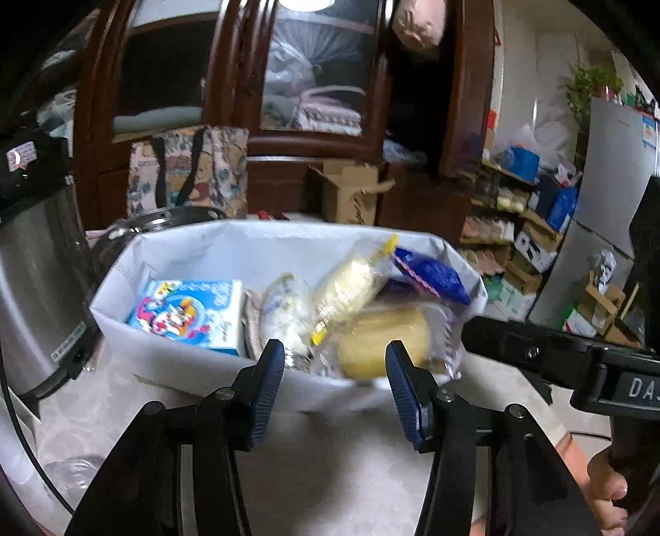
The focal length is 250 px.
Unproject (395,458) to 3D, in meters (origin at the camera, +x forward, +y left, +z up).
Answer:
(0.157, -0.047, -0.136)

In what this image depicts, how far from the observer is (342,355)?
20.8cm

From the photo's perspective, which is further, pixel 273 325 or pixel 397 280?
pixel 397 280

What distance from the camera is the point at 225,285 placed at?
8.47 inches

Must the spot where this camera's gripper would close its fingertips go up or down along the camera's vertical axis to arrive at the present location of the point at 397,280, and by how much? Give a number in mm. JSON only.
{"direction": "up", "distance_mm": 35}

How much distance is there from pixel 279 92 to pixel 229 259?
537 mm

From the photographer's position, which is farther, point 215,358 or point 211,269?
point 211,269

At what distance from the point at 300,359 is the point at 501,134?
1453mm

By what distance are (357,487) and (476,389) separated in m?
0.16

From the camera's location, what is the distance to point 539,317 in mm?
1148

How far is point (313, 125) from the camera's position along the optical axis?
534mm

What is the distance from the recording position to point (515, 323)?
0.291ft

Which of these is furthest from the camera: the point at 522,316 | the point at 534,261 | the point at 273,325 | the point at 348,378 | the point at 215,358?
the point at 522,316

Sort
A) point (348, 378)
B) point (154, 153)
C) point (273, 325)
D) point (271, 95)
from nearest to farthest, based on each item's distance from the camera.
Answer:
point (273, 325)
point (348, 378)
point (154, 153)
point (271, 95)

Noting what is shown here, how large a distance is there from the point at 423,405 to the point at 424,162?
0.71 metres

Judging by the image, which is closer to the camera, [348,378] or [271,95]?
[348,378]

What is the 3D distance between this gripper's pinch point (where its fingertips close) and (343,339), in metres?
0.08

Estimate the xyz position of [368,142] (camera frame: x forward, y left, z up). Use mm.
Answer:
(585, -90, 358)

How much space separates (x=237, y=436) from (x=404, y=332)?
153mm

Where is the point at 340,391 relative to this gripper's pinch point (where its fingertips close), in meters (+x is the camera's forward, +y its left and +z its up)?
(0.009, -0.004, -0.030)

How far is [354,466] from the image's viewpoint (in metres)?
0.15

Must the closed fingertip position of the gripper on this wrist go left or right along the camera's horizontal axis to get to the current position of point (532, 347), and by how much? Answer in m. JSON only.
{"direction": "right", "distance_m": 0.077}

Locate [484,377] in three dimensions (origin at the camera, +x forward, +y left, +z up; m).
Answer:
(0.232, -0.168, -0.107)

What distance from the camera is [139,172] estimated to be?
0.34 metres

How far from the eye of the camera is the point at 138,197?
1.175 feet

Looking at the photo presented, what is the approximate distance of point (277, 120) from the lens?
54.0cm

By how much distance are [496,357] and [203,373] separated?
0.508 ft
